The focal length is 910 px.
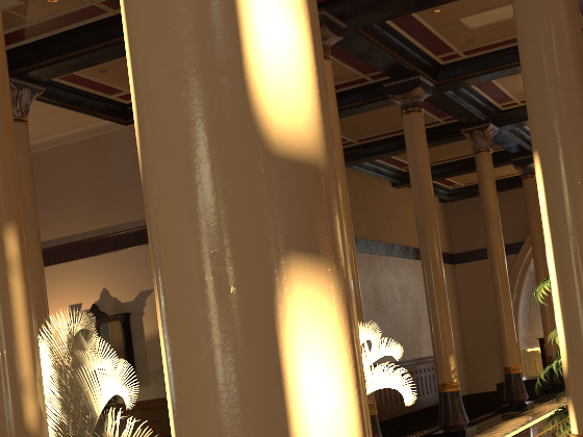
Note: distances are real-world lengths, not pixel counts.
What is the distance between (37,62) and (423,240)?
617 centimetres

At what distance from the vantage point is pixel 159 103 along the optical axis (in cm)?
159

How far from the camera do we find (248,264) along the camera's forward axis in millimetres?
1499

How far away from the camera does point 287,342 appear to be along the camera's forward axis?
1483 millimetres

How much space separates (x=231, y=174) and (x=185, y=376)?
13.4 inches

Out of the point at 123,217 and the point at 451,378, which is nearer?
the point at 451,378

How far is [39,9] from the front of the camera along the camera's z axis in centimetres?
1171

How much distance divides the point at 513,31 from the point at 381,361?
379 inches

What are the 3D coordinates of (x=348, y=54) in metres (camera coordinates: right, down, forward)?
(0.87, -2.52, 14.39)

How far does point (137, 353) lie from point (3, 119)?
32.8 feet

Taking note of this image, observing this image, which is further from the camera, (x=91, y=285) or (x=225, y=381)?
(x=91, y=285)

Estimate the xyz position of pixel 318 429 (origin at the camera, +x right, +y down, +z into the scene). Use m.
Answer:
(0.05, 0.35, 1.47)

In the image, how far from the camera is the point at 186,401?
152cm

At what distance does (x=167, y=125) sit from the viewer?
5.17 ft

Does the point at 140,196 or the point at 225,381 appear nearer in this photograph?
the point at 225,381

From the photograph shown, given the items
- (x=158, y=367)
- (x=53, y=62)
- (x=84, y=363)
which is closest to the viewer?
(x=84, y=363)

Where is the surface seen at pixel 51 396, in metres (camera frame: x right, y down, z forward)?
(-1.79, 1.37, 7.08)

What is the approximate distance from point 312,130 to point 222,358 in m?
0.42

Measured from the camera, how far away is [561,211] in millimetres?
4603

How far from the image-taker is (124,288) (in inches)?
646

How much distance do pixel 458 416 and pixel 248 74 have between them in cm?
1313

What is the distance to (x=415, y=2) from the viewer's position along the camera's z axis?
1179cm

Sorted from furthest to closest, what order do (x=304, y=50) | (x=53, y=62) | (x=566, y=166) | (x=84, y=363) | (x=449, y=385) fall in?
(x=449, y=385), (x=53, y=62), (x=84, y=363), (x=566, y=166), (x=304, y=50)
